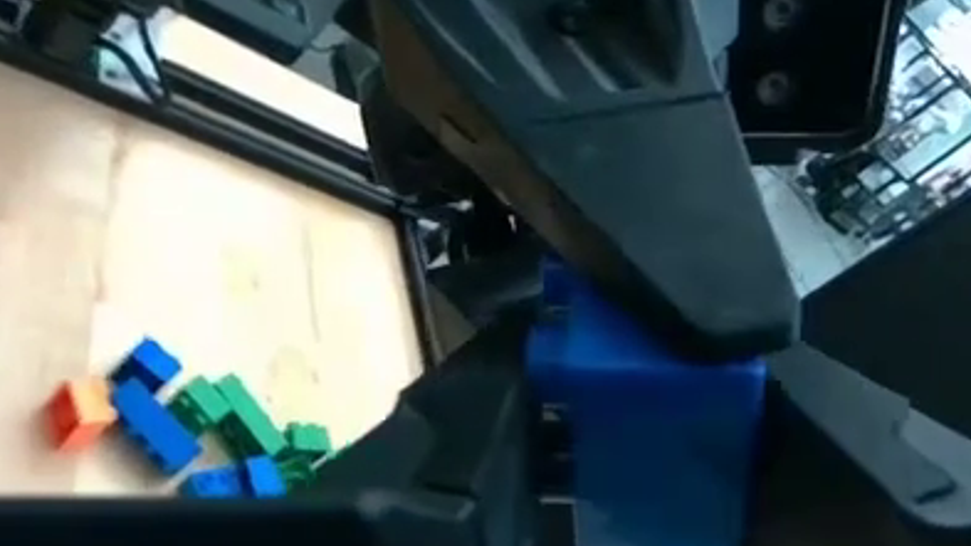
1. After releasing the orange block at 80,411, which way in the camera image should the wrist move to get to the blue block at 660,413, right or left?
Right.
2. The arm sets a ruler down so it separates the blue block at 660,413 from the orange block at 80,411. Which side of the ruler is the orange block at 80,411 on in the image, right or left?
Left.
